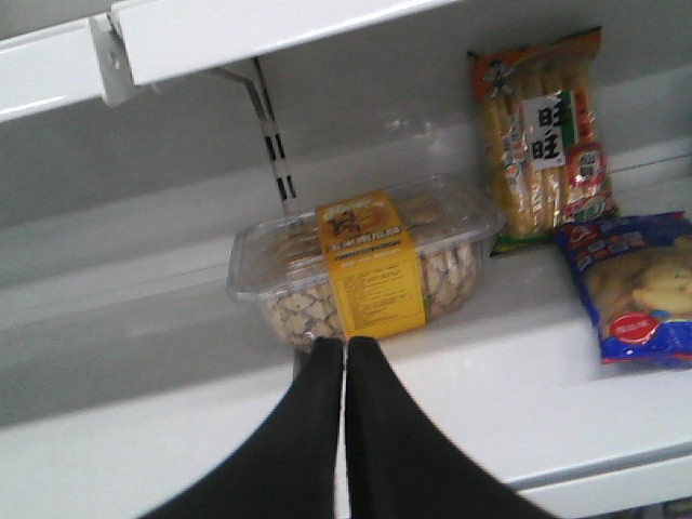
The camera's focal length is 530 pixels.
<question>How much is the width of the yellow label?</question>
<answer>Roughly 7.1 centimeters.</answer>
